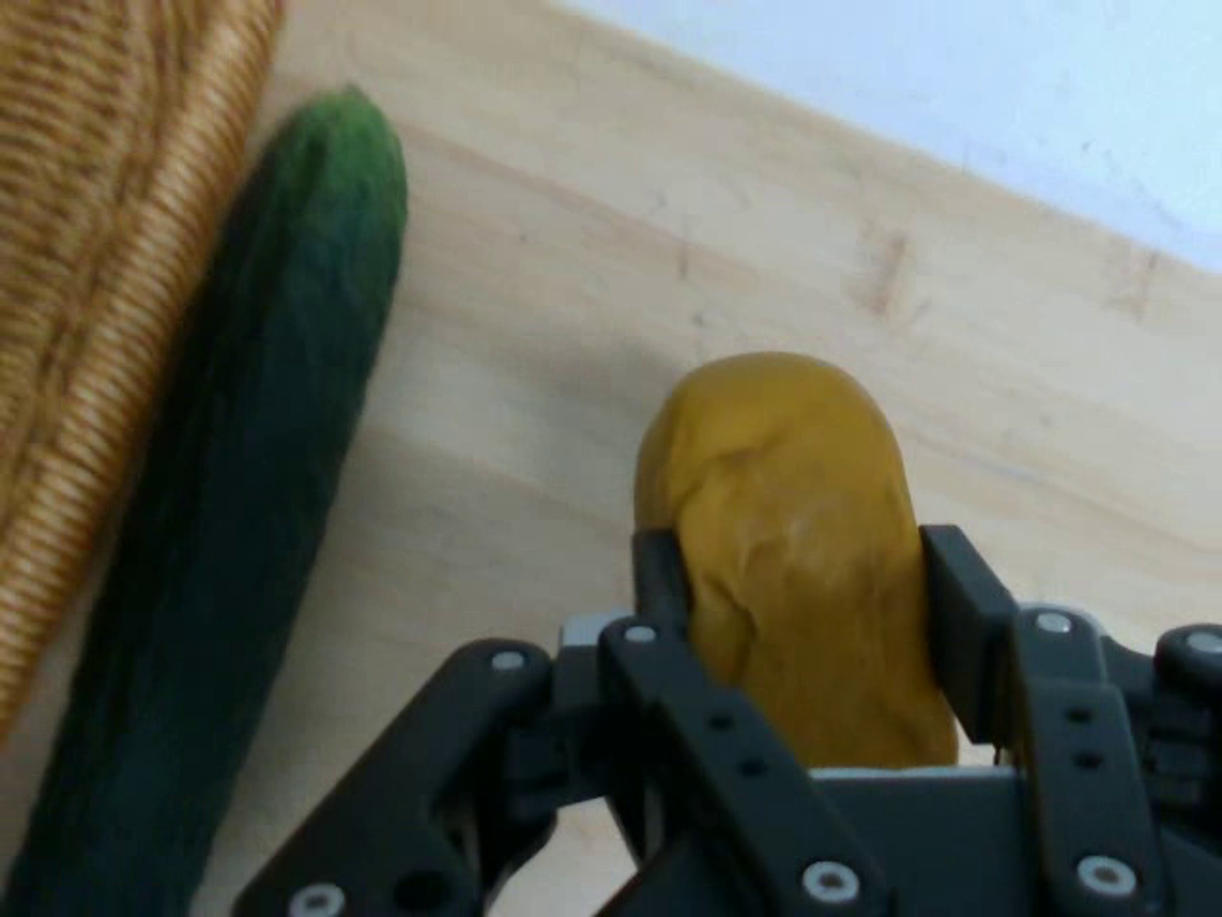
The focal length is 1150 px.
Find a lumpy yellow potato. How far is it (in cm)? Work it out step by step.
Pixel: (802, 554)
Edges: (692, 587), (921, 545)
Size in the image = √((921 − 692)² + (587 − 545)²) = 233 px
Real size ≈ 3.8 cm
Depth = focal length × real size ÷ size in the image = 1150 × 3.8 ÷ 233 = 18.8 cm
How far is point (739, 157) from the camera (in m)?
0.293
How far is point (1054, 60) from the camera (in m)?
0.321
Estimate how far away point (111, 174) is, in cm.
26.7
